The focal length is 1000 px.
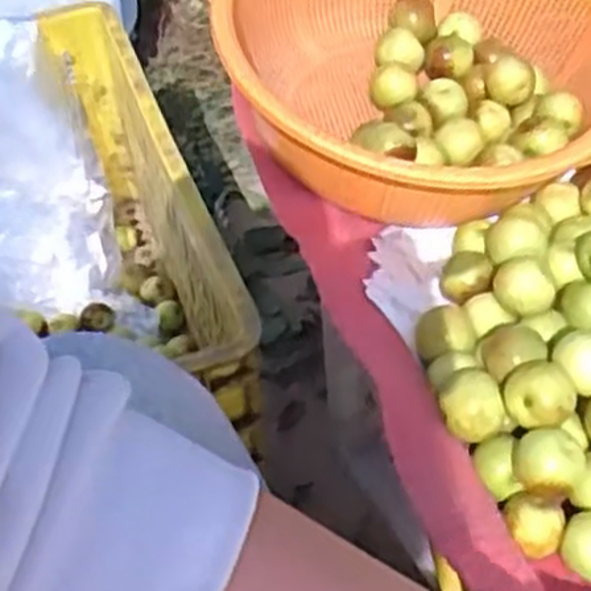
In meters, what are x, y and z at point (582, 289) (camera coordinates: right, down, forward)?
(0.164, -0.003, 0.568)

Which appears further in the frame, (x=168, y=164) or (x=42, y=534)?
(x=168, y=164)

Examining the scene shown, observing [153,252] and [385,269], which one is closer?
[385,269]

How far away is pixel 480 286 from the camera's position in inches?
22.67

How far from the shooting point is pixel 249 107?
0.593m

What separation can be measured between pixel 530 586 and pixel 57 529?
0.789 ft

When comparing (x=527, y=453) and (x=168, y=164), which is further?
(x=168, y=164)

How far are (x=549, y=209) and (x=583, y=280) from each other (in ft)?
0.276

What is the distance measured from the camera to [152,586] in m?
0.300

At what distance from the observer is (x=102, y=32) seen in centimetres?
105.2

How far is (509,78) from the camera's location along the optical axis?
2.173 ft

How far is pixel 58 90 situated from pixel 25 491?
872 millimetres

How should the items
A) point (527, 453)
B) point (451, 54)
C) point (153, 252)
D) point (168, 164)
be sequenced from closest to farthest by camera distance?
point (527, 453) < point (451, 54) < point (168, 164) < point (153, 252)

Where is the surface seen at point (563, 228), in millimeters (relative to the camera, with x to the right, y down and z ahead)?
(166, -41, 612)

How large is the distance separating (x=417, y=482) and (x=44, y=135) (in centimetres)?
78.8

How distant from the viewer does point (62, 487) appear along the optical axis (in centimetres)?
29.5

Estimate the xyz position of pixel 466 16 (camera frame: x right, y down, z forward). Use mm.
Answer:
(128, -208, 737)

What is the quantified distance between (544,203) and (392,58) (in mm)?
148

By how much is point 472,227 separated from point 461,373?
0.135 m

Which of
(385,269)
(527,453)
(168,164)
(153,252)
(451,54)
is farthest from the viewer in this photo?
(153,252)

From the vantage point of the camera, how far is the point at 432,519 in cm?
44.9

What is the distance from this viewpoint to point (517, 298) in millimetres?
548

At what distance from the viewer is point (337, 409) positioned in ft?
3.123
